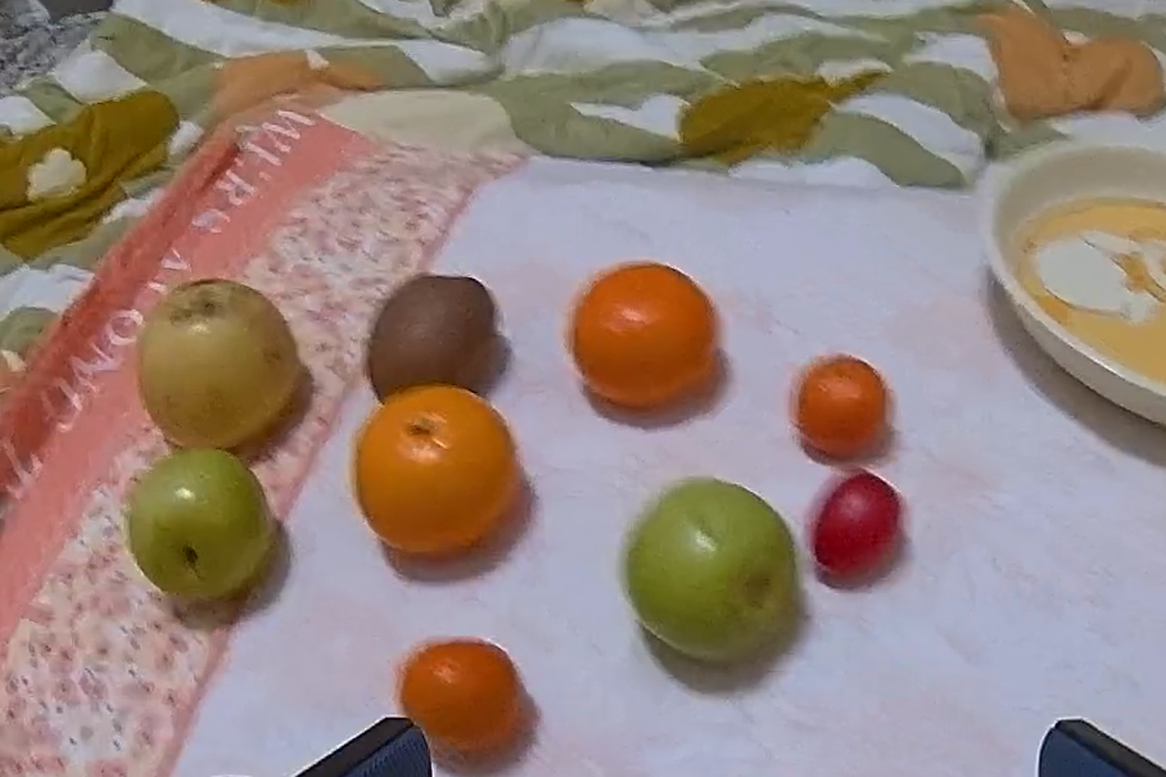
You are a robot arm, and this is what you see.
- Could a parallel gripper set to 3 cm close around the apple located at (710,572)? (yes/no)
- no
- Which has more distance from the camera: the white fruit bowl or the apple located at (710,572)?
- the white fruit bowl
